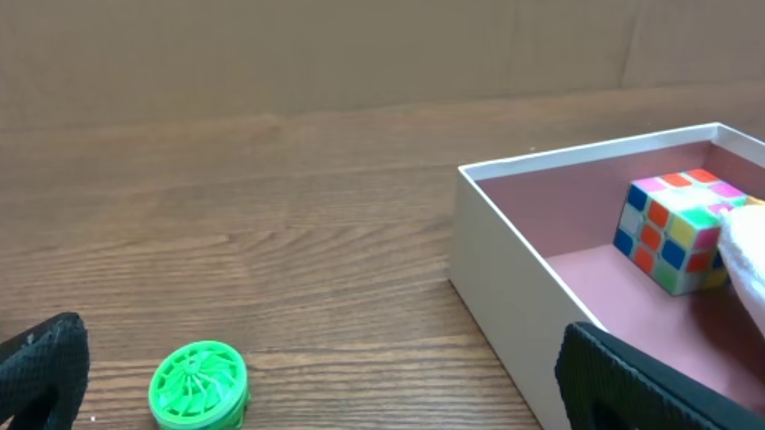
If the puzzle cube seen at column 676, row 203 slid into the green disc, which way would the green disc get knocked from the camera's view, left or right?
Left
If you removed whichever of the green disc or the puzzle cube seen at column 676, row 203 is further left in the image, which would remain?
The puzzle cube
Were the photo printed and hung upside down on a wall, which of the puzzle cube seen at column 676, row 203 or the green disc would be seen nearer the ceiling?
The green disc
